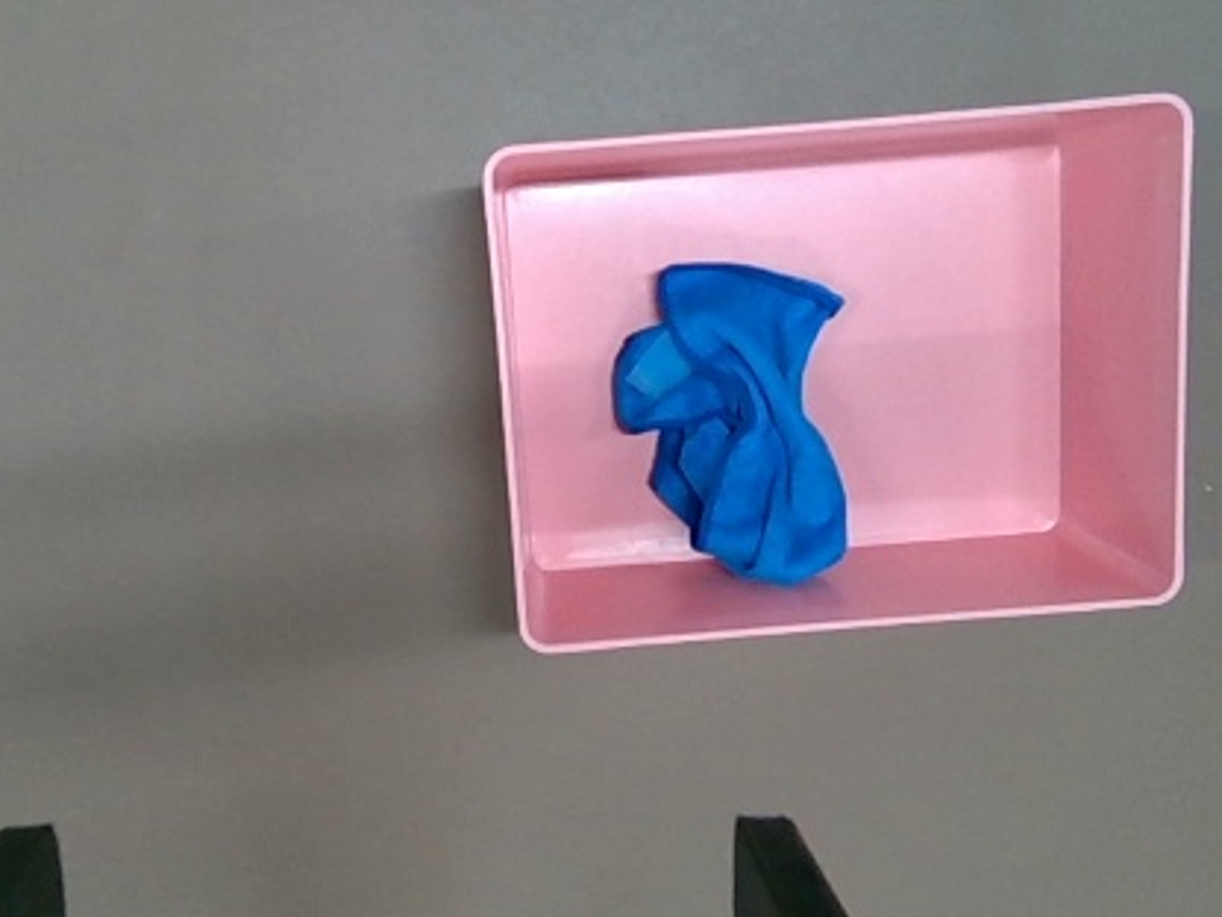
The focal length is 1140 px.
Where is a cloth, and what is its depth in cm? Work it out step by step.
Location: (712, 377)
Edge pixels: (729, 265), (729, 568)
Apparent size = 568 − 265 = 303 px
True size ≈ 16.0 cm
Distance = focal length × true size ÷ apparent size = 1140 × 16.0 ÷ 303 = 60.2 cm
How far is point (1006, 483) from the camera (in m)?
0.635
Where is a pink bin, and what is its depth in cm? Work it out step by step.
Location: (1000, 365)
Edge pixels: (504, 401), (1186, 347)
Apparent size = √((1186 − 504)² + (401 − 347)²) = 684 px
True size ≈ 33.7 cm
Distance = focal length × true size ÷ apparent size = 1140 × 33.7 ÷ 684 = 56.2 cm
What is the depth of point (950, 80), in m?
0.598
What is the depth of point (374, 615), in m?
0.652
